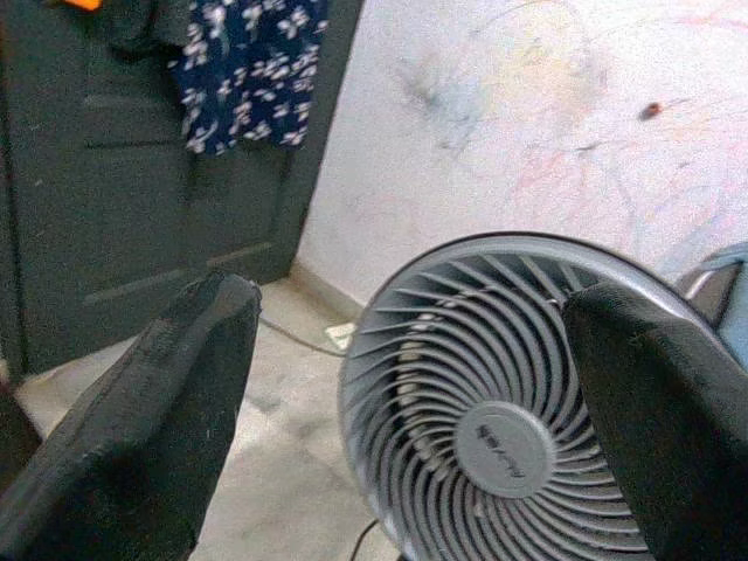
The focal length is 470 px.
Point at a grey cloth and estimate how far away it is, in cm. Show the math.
Position in the image: (138, 26)
Edges: (103, 26), (187, 26)
Size in pixels = 187 - 103 = 84 px
Physical size: about 13.2 cm
Distance = focal length * physical size / size in pixels = 470 * 13.2 / 84 = 73.9 cm
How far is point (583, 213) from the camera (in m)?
1.01
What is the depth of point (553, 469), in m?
0.27
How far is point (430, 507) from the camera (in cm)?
33.0
